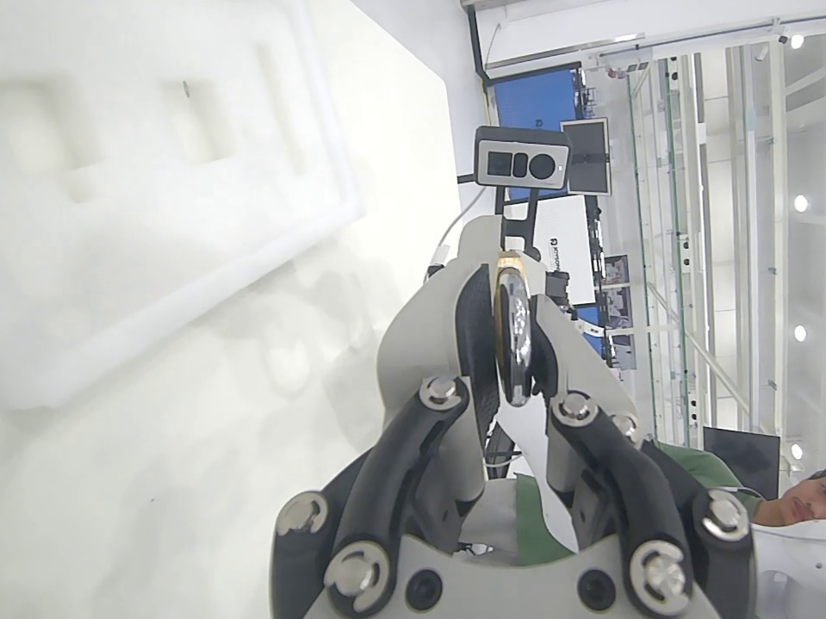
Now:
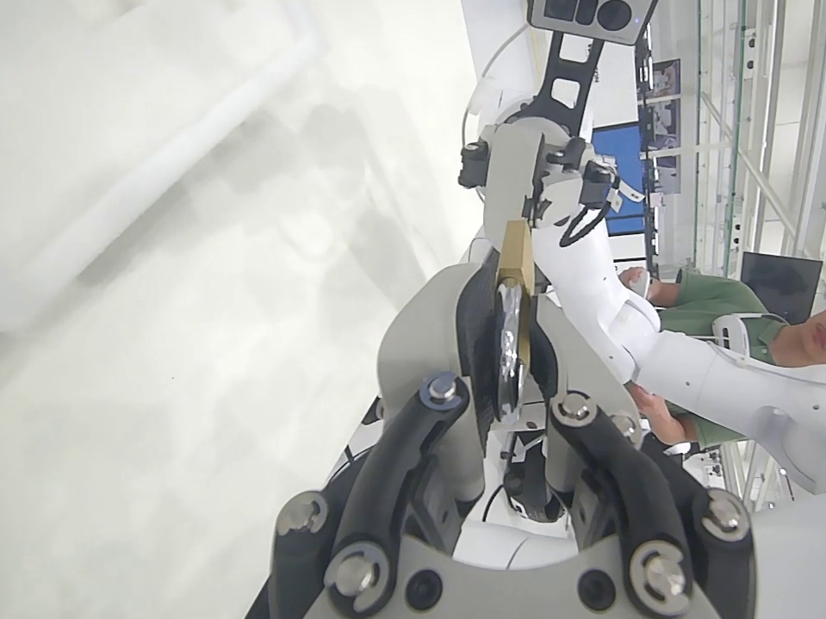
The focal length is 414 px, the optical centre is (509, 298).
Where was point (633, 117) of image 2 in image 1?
[590, 299]
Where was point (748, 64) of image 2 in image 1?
[685, 261]
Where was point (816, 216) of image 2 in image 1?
[765, 393]
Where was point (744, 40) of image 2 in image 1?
[679, 242]
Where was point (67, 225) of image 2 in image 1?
[120, 318]
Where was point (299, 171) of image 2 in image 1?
[313, 309]
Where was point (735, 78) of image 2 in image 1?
[675, 272]
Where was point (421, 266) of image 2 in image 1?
hidden
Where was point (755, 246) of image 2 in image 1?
[713, 422]
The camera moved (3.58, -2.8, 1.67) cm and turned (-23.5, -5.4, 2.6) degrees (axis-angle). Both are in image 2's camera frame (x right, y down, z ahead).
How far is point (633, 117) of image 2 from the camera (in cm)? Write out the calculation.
Same point in image 1: (590, 299)
Lens distortion: small
Without the rotation = (590, 299) rotated by (23.5, 5.4, -2.6) degrees = (637, 111)
Parallax in y = 111 − 117 = -6 px, too small to triangulate
Depth by eye ≈ 394.7 cm
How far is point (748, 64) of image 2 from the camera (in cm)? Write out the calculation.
Same point in image 1: (685, 261)
Lens distortion: too large to triangulate
Depth by eye ≈ 473.3 cm
